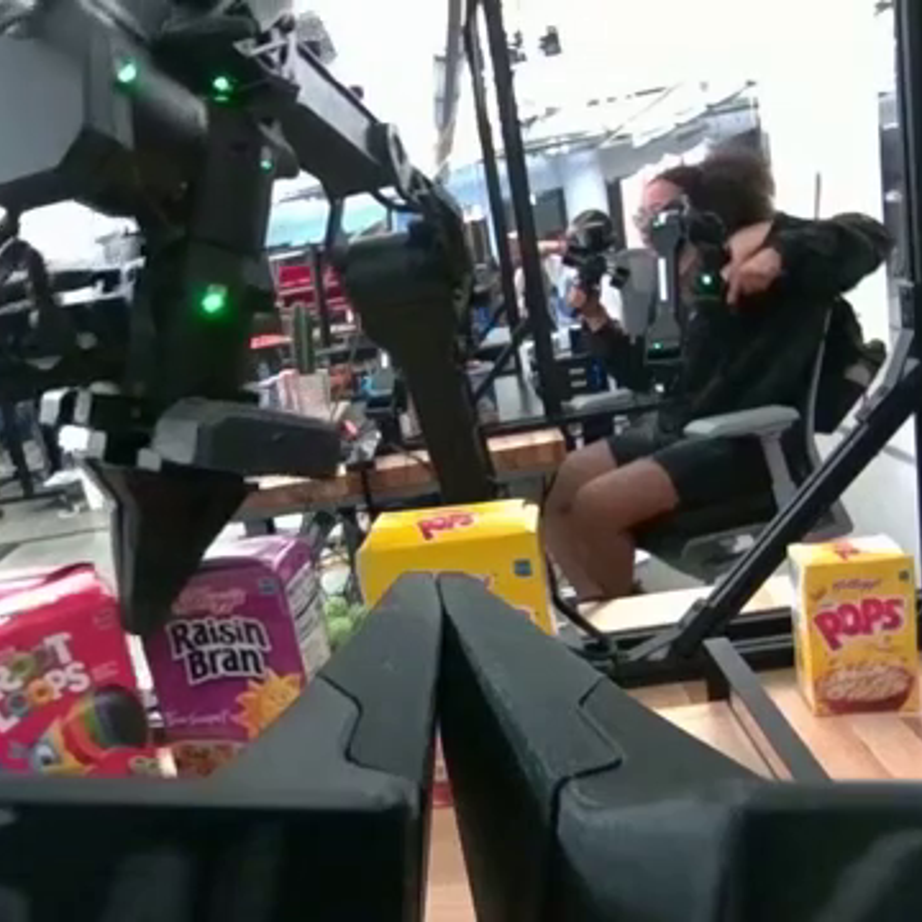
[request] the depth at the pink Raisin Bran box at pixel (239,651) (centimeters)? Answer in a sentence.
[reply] From the lens, the pink Raisin Bran box at pixel (239,651) is about 35.5cm away.
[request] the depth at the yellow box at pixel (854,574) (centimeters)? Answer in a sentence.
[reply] From the lens, the yellow box at pixel (854,574) is about 58.3cm away.
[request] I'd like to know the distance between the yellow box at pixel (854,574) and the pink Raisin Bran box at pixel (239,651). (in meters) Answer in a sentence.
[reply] The distance from the yellow box at pixel (854,574) to the pink Raisin Bran box at pixel (239,651) is 0.460m.
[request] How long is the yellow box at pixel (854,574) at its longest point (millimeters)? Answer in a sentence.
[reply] Physically, the yellow box at pixel (854,574) is about 127mm in length.
